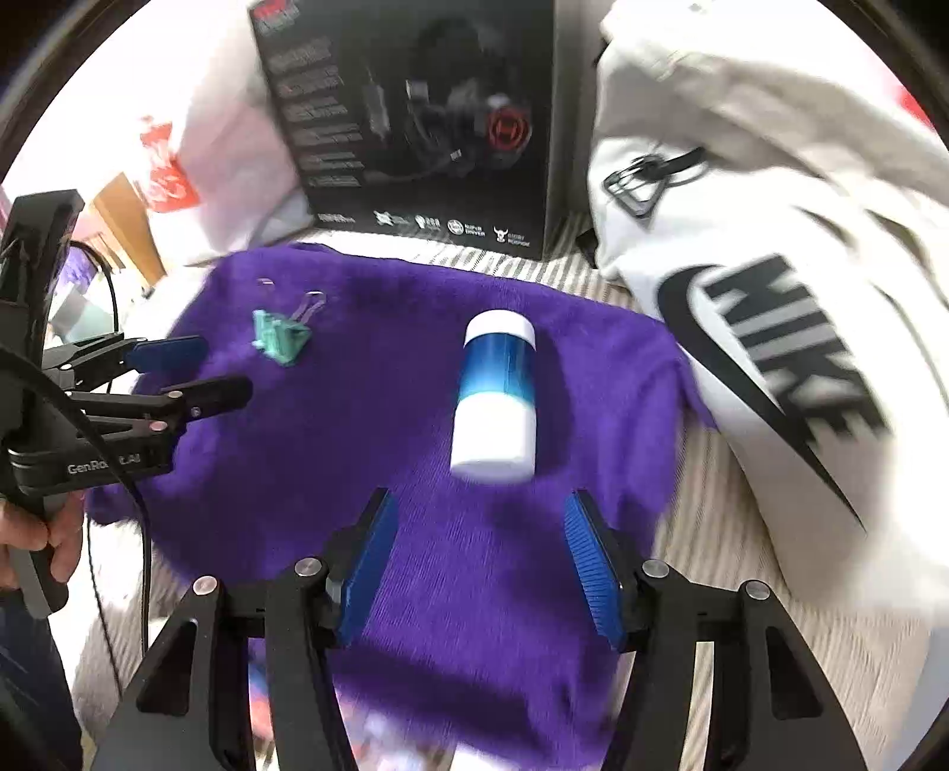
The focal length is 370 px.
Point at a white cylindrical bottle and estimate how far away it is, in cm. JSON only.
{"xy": [496, 419], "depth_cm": 14.7}
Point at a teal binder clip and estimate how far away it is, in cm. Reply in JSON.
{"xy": [282, 338], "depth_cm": 20.1}
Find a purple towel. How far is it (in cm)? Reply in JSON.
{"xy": [479, 646], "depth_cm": 13.4}
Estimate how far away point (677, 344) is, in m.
0.157
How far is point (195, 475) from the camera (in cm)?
17.8
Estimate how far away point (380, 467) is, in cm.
17.6
